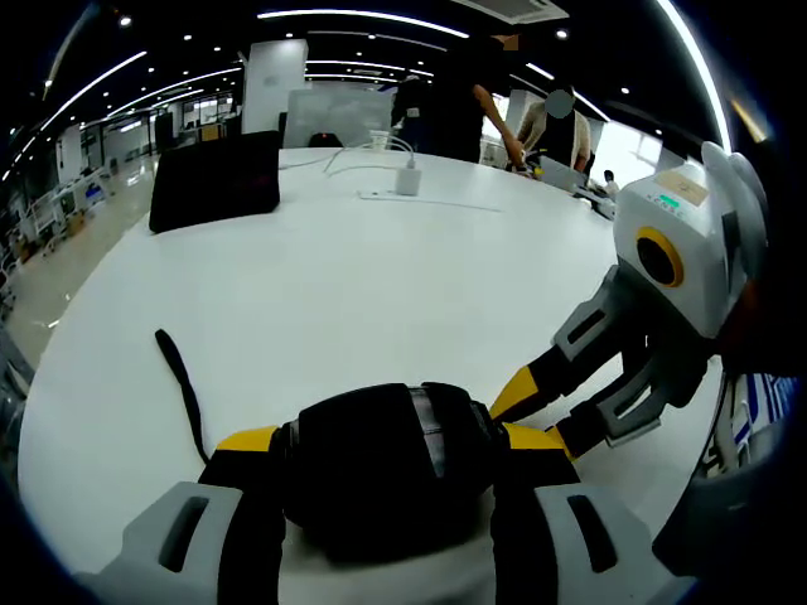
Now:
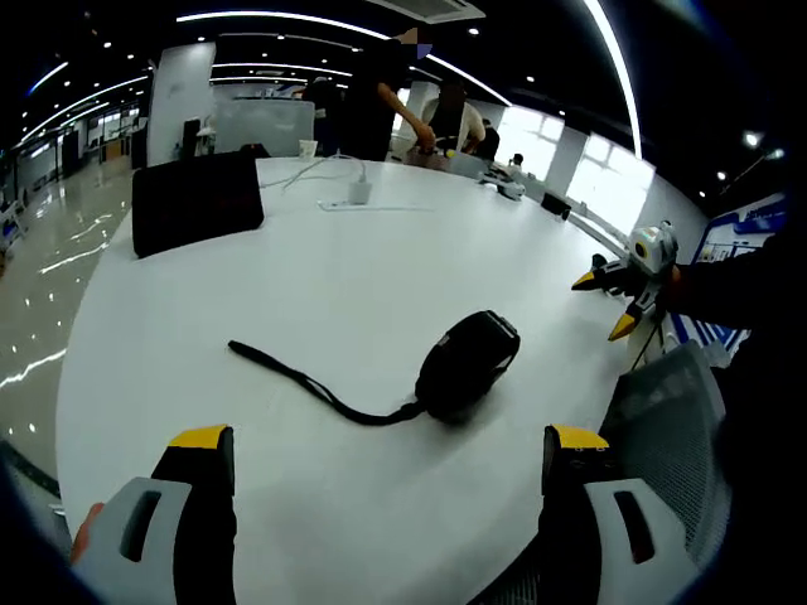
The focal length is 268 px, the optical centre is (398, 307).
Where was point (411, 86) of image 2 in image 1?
[510, 94]
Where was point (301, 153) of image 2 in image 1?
[371, 143]
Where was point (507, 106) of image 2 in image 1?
[606, 122]
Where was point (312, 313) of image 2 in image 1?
[257, 315]
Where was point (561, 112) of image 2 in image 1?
[658, 131]
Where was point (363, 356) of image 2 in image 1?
[280, 388]
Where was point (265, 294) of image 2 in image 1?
[226, 284]
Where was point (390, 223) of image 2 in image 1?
[436, 219]
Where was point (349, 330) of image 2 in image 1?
[285, 348]
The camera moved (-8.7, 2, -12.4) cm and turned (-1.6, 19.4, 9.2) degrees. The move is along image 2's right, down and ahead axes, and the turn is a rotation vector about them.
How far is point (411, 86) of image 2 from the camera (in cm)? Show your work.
Match in image 1: (510, 94)
Lens distortion: too large to triangulate
Estimated depth: about 498.3 cm
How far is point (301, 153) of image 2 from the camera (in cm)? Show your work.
Match in image 1: (371, 143)
Lens distortion: too large to triangulate
Estimated depth: about 82.0 cm
